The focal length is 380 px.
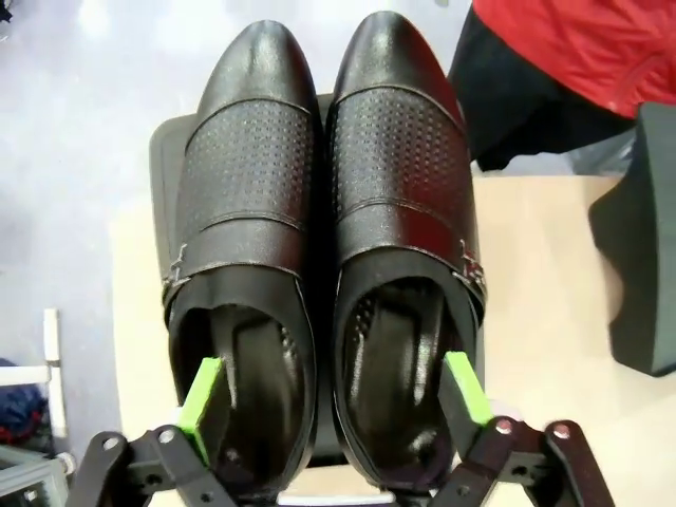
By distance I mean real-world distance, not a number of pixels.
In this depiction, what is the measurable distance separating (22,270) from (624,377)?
1912mm

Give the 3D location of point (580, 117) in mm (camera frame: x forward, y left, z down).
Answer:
(491, -402, -231)

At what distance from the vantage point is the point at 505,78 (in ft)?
1.677

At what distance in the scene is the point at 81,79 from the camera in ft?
4.739

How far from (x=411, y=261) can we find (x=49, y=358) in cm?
165.2

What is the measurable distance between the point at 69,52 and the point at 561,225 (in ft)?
7.398

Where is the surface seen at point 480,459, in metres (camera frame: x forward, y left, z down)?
(0.086, -0.040, 0.052)

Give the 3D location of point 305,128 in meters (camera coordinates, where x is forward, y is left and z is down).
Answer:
(0.186, 0.012, -0.067)

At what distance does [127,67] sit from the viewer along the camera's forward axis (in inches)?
57.25

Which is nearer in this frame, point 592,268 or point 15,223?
point 592,268

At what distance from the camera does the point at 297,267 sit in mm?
155

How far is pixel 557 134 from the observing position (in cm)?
57.3

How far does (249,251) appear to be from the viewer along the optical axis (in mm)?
150

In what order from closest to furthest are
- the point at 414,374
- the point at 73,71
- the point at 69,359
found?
the point at 414,374 → the point at 69,359 → the point at 73,71

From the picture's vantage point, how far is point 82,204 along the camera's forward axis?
1.340 metres

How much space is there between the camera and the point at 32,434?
113.6 centimetres

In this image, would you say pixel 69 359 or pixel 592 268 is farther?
pixel 69 359

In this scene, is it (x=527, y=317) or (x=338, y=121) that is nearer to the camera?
(x=338, y=121)

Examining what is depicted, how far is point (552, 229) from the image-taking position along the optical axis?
33.0 centimetres

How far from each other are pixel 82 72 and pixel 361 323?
2.035 metres

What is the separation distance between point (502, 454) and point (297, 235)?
0.115 meters

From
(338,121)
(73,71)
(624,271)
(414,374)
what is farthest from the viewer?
(73,71)

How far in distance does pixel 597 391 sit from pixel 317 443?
0.935ft
